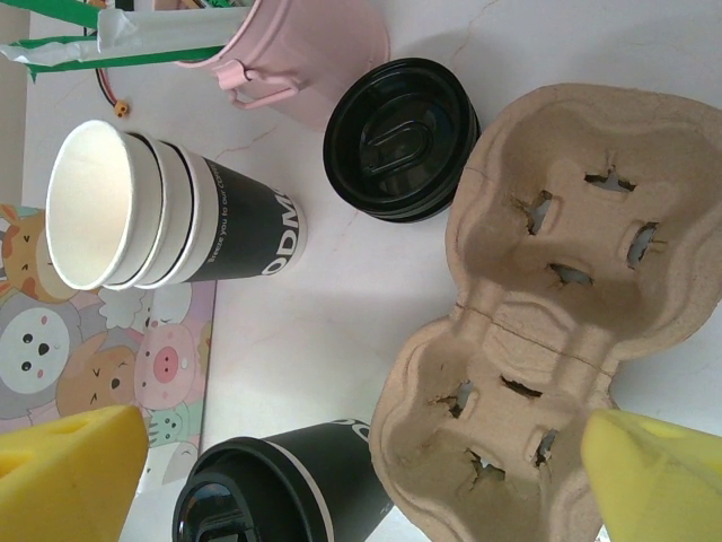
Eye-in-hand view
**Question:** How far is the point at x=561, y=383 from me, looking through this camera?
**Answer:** 18.4 cm

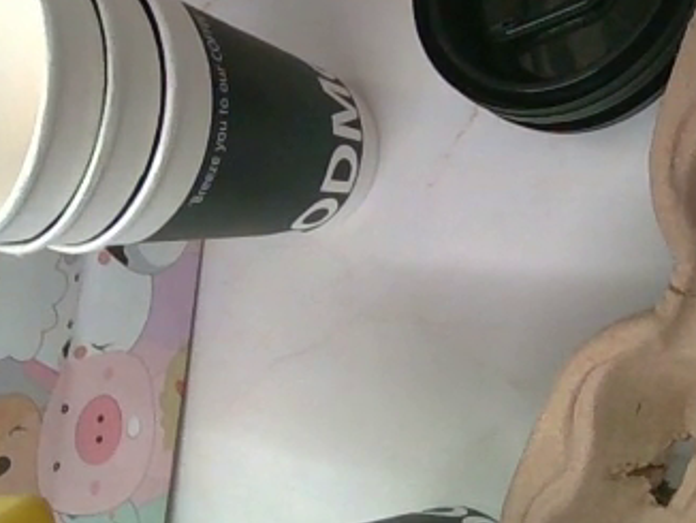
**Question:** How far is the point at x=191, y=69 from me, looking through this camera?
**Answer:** 24.5 cm

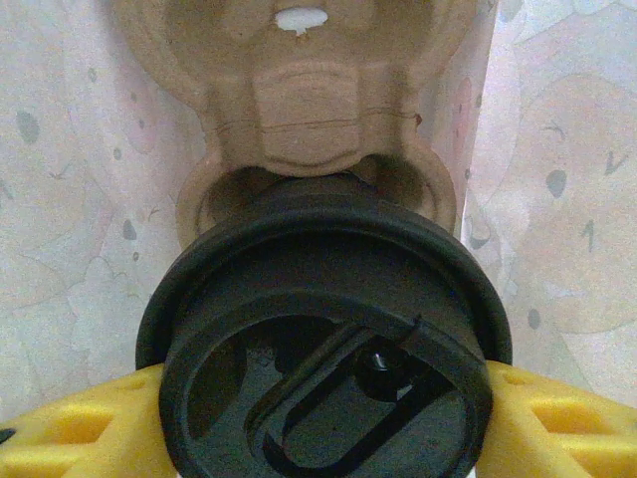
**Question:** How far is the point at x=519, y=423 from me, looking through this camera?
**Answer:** 6.8 cm

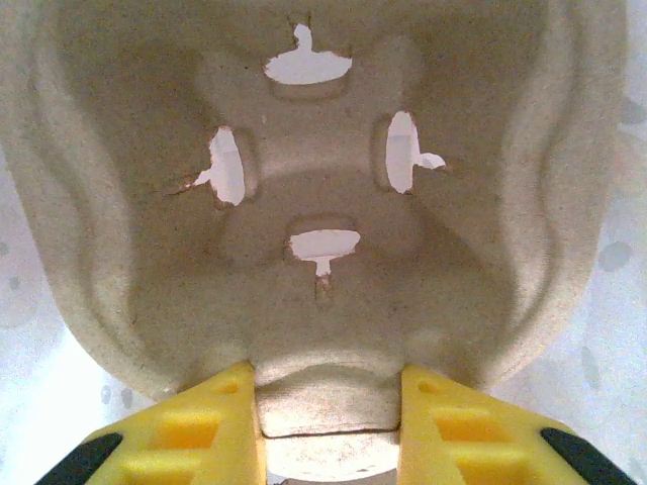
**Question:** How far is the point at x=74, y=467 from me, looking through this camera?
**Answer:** 5.6 cm

